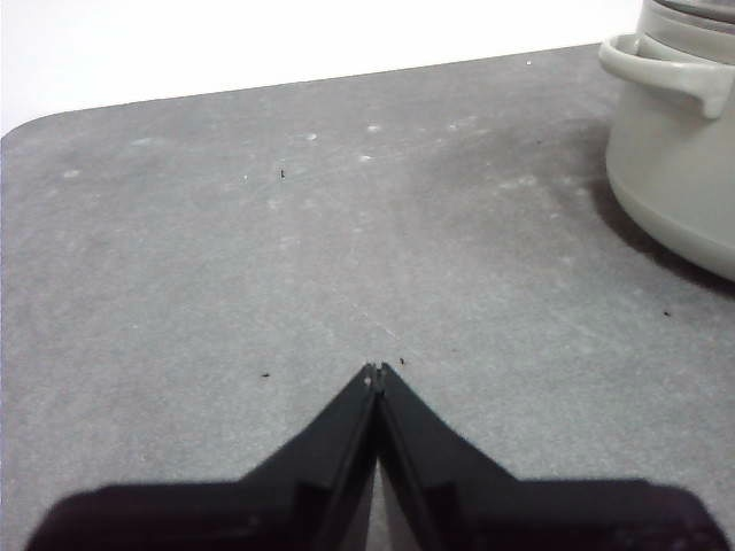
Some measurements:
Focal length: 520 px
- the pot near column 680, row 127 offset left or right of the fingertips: Right by 15.5 centimeters.
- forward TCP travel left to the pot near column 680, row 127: 16.2 centimeters.
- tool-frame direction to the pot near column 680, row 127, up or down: Up.
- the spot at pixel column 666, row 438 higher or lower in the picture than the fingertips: Lower.
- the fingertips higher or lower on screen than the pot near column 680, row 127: Lower.
